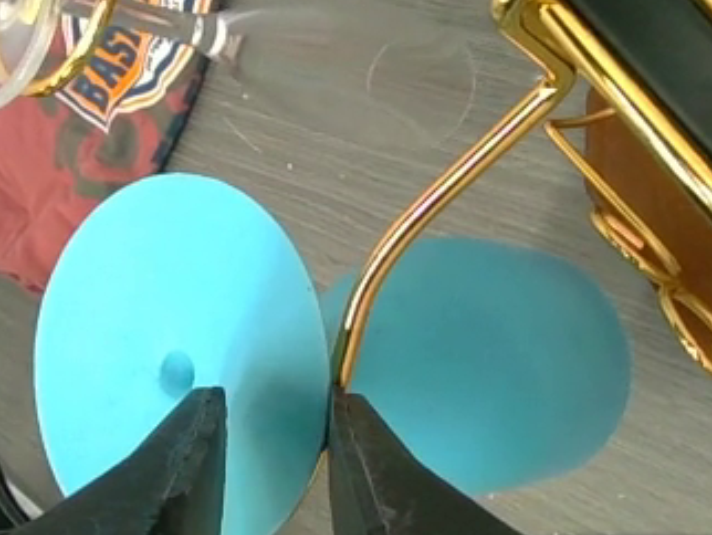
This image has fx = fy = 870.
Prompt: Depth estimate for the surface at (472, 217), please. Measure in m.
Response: It's 0.431 m away.

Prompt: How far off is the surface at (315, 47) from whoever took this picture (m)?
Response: Somewhere near 0.488 m.

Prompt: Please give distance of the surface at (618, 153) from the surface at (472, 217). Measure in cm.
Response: That's roughly 7.8 cm.

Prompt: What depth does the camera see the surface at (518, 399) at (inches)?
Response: Somewhere near 10.0 in.

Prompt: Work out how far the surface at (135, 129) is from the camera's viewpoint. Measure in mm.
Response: Somewhere near 538 mm.

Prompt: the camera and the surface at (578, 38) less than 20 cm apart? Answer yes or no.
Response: Yes.

